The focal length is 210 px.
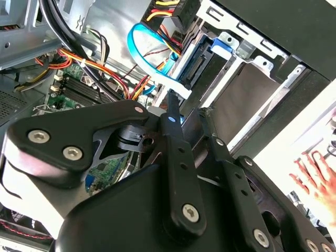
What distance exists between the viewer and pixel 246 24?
0.15m

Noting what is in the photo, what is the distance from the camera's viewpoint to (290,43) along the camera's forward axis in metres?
0.15

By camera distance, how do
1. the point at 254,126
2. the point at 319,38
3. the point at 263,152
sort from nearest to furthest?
1. the point at 319,38
2. the point at 254,126
3. the point at 263,152

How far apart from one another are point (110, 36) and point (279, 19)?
25.0 centimetres

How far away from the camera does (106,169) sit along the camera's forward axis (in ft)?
1.41

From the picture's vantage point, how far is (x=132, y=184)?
7.2cm

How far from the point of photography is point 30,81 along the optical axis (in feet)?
1.08

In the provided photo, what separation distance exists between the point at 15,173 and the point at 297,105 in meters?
0.19

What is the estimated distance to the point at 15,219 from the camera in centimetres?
32.1

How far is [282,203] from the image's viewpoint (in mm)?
92

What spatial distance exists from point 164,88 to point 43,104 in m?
0.24

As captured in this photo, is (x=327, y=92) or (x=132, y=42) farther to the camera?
(x=327, y=92)

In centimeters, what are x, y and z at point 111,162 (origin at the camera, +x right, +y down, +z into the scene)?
(-11.2, 7.5, 42.0)

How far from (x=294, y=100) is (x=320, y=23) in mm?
57

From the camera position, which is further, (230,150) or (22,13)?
(22,13)

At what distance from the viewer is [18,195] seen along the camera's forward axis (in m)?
0.07

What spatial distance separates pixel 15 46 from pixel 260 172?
24.6 cm

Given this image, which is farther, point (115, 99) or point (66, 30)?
point (115, 99)

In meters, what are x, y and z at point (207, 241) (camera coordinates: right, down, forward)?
(0.013, 0.037, 0.065)

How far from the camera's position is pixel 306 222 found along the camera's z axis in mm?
86

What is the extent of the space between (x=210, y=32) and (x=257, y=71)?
0.374 feet

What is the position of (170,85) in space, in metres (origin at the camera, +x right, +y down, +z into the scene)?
(0.003, -0.033, 0.177)

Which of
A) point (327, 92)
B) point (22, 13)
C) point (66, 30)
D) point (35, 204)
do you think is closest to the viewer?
point (35, 204)
